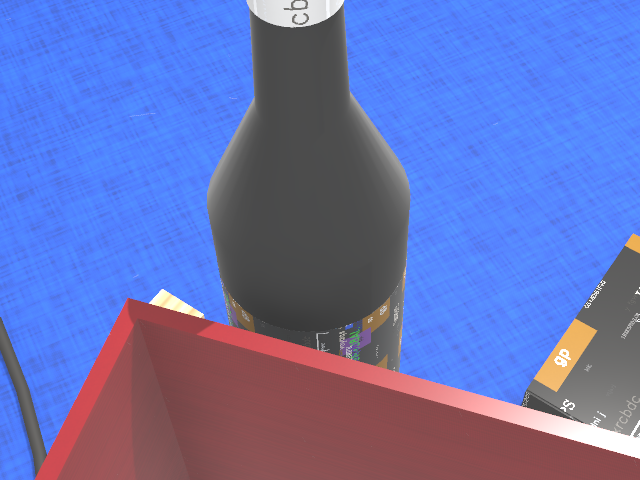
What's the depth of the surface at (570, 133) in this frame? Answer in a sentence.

It's 0.65 m away.

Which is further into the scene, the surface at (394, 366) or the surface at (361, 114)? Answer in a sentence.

The surface at (394, 366) sits farther back.

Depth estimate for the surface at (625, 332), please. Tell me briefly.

0.55 m from the camera.

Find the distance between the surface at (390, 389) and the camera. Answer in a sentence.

That's 0.37 m.

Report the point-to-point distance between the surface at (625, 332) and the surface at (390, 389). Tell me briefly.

About 0.23 m, straight-line.

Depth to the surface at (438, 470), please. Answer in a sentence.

It's about 0.41 m away.

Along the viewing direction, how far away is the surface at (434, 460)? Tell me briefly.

Somewhere near 0.40 m.

